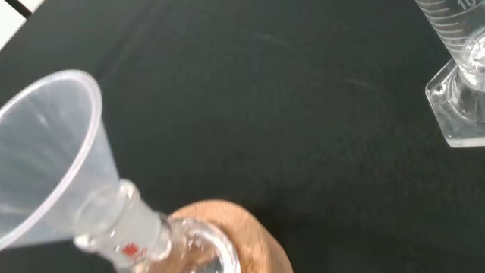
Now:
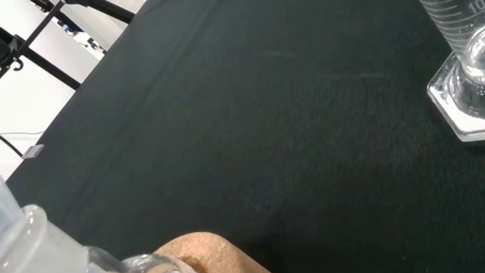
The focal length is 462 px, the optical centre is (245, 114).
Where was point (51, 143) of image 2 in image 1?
[3, 70]
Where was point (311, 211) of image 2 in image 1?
[306, 191]
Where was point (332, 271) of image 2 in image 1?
[324, 242]
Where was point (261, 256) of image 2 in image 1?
[261, 222]
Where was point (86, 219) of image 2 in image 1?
hidden
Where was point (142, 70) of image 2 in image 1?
[112, 14]
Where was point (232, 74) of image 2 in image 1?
[221, 47]
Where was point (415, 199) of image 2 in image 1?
[393, 196]
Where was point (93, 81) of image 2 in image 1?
[50, 11]
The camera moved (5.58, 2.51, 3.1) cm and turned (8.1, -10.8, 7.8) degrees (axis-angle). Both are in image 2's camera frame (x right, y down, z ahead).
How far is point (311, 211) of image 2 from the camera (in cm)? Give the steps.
Match in image 1: (306, 191)
Lens distortion: small
Without the rotation = (306, 191) rotated by (-8.1, 10.8, -7.8) degrees = (417, 249)
Disparity in x = 417 - 311 = 106 px
Pixels from centre = 417 - 245 = 172 px
Depth = (focal length * move right - pixels from centre * move ahead) / disparity = (462 * 5.58 - 172 * 3.1) / 106 = (2577.96 - 533.2) / 106 = 2044.76 / 106 = 19.3 cm
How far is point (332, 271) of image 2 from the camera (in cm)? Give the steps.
Match in image 1: (324, 242)
Lens distortion: small
Without the rotation = (324, 242) rotated by (-8.1, 10.8, -7.8) degrees = (448, 306)
Disparity in x = 448 - 332 = 116 px
Pixels from centre = 448 - 245 = 203 px
Depth = (focal length * move right - pixels from centre * move ahead) / disparity = (462 * 5.58 - 203 * 3.1) / 116 = (2577.96 - 629.3) / 116 = 1948.66 / 116 = 16.8 cm
